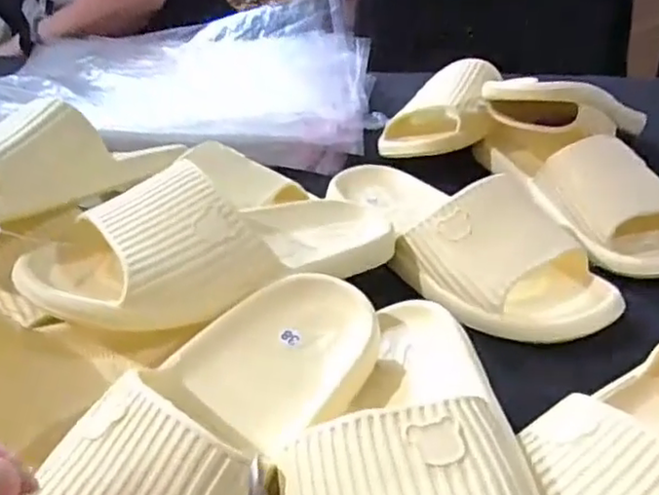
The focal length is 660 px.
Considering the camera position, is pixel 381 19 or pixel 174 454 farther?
pixel 381 19

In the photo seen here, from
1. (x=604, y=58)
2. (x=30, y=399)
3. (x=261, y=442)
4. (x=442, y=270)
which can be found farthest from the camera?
(x=604, y=58)

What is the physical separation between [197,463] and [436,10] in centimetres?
113.6

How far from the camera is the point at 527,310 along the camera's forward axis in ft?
1.513

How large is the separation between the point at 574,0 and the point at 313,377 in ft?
3.478

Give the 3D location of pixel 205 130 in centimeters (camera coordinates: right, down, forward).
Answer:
(-12.1, -11.5, 64.6)

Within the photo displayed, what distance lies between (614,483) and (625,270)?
0.872 feet

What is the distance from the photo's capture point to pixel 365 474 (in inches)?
10.40

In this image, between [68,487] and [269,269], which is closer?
[68,487]

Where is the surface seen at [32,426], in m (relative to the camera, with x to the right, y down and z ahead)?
(-0.165, 0.099, 0.367)

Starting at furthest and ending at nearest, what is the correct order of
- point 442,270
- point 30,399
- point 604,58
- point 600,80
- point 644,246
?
point 604,58 > point 600,80 > point 644,246 > point 442,270 > point 30,399

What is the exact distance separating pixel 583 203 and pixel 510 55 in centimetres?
79.6

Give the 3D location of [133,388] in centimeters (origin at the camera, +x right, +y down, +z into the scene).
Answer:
(-8.7, 6.3, 29.4)

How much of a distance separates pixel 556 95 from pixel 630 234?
0.149 metres

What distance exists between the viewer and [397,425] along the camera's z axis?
274mm

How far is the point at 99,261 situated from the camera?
0.409m

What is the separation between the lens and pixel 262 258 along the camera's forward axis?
39.8cm

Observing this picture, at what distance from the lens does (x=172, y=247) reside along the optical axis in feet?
1.234

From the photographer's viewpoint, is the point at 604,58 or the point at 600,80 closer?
the point at 600,80

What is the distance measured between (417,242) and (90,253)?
226 millimetres

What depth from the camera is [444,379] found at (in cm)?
34.9

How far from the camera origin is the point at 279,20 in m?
0.880

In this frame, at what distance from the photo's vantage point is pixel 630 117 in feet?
2.224
